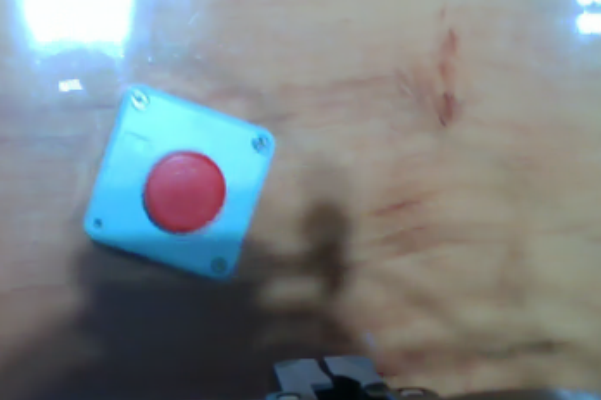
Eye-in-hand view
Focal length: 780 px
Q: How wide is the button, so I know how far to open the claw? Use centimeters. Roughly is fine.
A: around 3 cm
